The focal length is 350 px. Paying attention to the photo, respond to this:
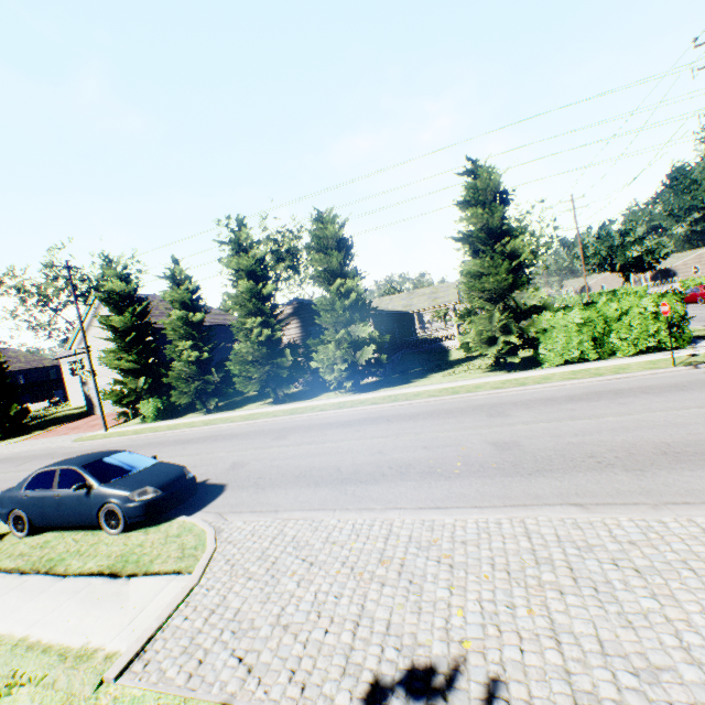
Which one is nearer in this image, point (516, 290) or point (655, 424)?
point (655, 424)

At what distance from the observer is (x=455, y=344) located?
106 feet

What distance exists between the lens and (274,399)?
2289 centimetres

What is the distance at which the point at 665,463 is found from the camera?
6426 mm

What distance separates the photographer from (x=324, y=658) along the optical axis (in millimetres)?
3846

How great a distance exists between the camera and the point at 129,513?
7.64 meters

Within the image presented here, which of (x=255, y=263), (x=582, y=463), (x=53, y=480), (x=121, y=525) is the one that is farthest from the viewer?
(x=255, y=263)

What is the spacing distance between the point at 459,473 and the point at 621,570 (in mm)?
3598

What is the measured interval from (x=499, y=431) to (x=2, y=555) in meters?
12.2

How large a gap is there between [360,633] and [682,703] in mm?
2857

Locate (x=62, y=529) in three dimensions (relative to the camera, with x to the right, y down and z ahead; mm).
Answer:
(-7147, 4353, 8680)

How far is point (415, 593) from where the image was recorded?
14.6 feet

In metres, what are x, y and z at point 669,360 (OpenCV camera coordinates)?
(12.09, 0.32, 13.46)

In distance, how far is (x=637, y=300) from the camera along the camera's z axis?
1541 centimetres

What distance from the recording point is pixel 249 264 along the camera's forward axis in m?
21.3

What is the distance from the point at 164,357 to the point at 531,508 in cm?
3340

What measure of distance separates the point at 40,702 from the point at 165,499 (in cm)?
409

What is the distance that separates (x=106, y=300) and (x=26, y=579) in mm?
22731

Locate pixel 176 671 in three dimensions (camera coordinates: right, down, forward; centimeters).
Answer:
(-203, 368, 407)

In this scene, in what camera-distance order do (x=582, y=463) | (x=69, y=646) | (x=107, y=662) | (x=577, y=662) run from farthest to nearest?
1. (x=582, y=463)
2. (x=69, y=646)
3. (x=107, y=662)
4. (x=577, y=662)

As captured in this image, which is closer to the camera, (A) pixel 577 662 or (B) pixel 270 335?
(A) pixel 577 662

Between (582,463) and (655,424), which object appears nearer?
(582,463)

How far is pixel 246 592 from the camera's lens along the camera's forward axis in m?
5.12
